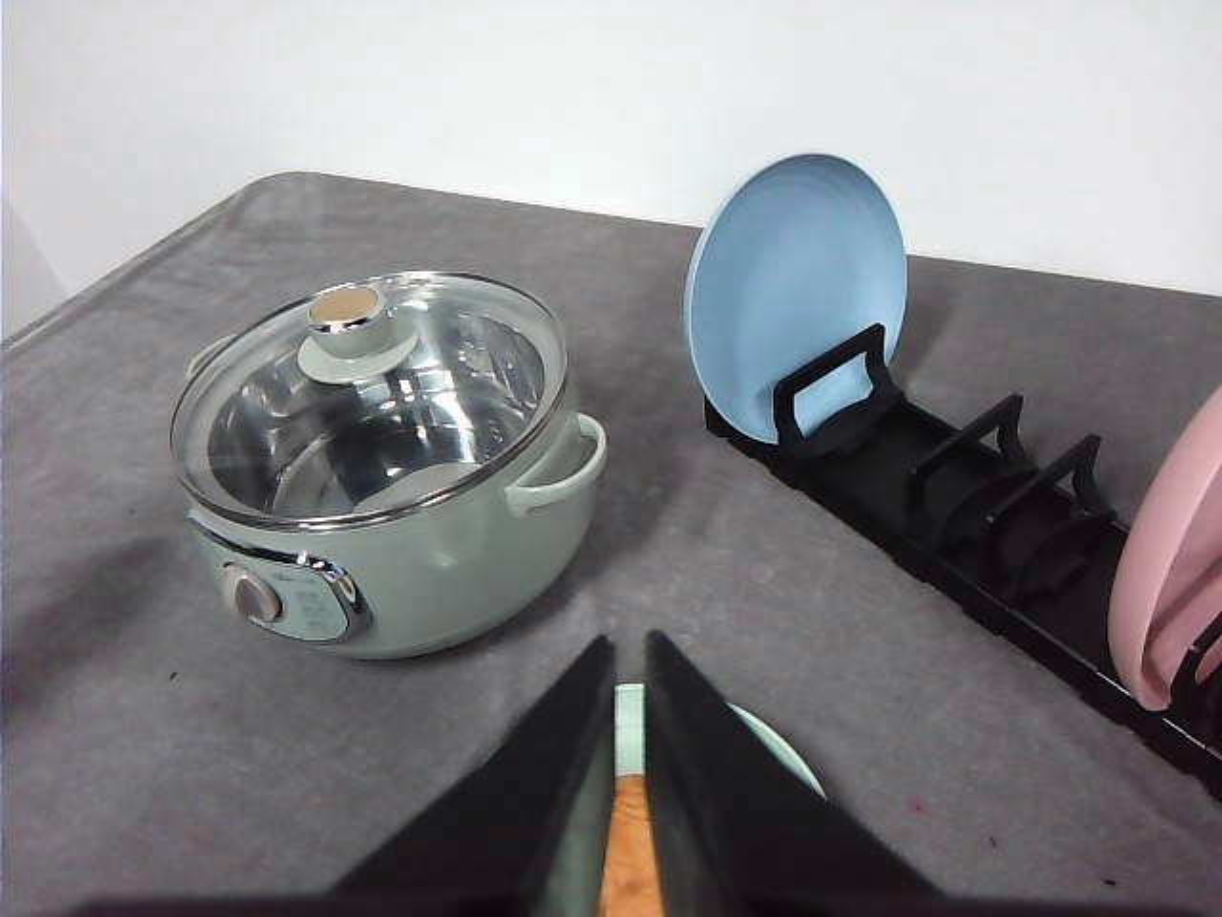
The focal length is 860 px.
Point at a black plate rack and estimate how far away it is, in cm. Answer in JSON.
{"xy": [888, 488], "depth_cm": 59.5}
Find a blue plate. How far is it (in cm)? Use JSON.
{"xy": [799, 266], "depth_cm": 61.7}
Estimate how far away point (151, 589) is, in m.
0.607
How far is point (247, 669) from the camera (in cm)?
54.8
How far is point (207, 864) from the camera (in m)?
0.460
